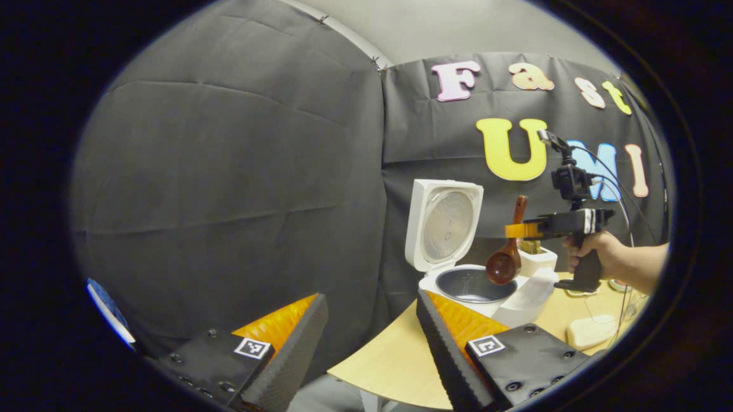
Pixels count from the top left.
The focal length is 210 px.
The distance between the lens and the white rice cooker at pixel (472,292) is 521 millimetres.
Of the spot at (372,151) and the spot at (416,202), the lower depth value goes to the spot at (416,202).
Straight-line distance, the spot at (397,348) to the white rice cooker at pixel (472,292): 311 millimetres.
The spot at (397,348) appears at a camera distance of 374 millimetres.
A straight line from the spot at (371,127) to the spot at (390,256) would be 822 millimetres long.
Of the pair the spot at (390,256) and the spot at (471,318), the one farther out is the spot at (390,256).
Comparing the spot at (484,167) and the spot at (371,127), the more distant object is the spot at (371,127).
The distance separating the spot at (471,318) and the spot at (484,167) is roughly 921 millimetres.
